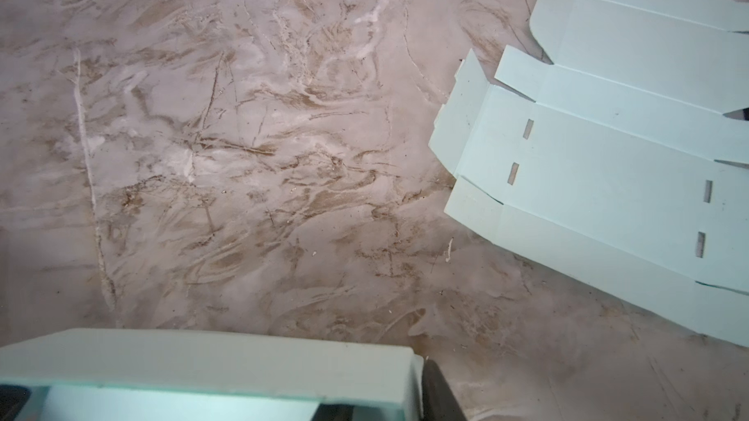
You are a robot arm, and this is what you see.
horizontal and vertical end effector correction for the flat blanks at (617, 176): Right: 0.194 metres and up: 0.013 metres
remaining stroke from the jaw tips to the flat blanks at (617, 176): 0.156 metres
